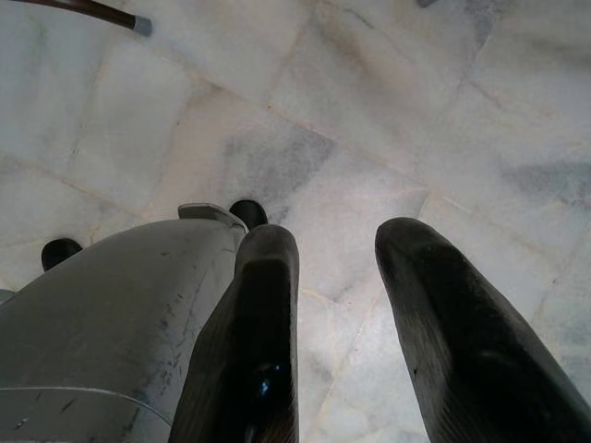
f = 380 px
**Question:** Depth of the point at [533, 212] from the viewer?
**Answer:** 652 millimetres.

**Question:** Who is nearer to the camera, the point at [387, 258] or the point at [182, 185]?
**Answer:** The point at [387, 258].

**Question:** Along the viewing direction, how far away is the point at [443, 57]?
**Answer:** 621 millimetres.

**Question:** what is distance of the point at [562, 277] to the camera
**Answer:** 663 millimetres.

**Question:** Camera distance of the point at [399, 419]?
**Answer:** 666 millimetres.

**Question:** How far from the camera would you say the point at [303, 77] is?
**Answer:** 616 millimetres.

